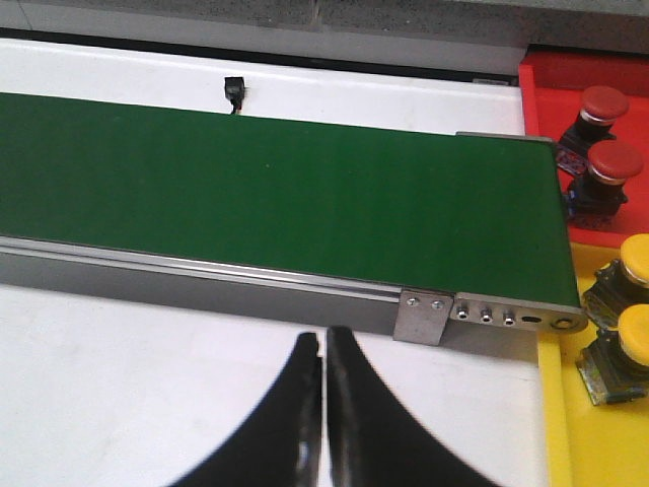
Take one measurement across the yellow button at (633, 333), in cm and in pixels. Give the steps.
Real size ≈ 3.1 cm
Edges: (633, 305), (633, 359)
Size in the image = 359 - 305 = 54 px
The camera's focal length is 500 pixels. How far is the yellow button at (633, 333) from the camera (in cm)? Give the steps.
Depth = focal length × real size / size in the image = 500 × 3.1 / 54 = 28.7 cm
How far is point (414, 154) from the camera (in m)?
0.389
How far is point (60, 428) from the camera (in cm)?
33.7
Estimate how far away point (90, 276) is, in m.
0.370
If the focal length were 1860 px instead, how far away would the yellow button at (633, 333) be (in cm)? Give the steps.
Depth = focal length × real size / size in the image = 1860 × 3.1 / 54 = 106.8 cm
